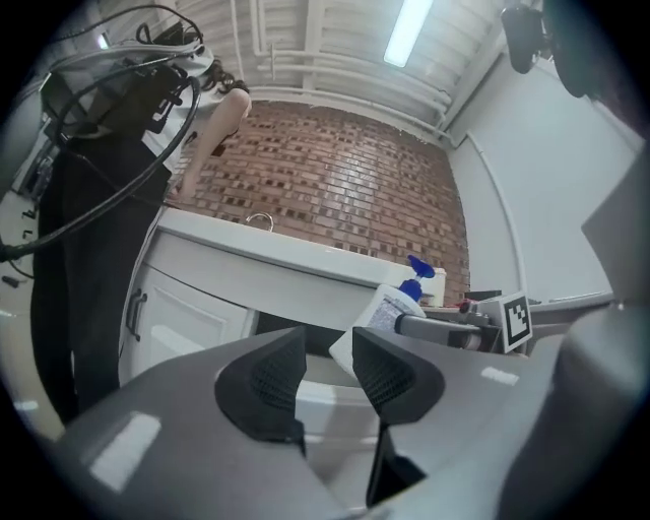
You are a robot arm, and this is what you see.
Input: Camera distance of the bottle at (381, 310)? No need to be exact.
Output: 17 cm
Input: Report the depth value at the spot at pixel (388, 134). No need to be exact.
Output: 120 cm
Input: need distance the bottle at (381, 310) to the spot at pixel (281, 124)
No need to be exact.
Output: 155 cm
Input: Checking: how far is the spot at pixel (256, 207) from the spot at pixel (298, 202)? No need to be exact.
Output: 24 cm
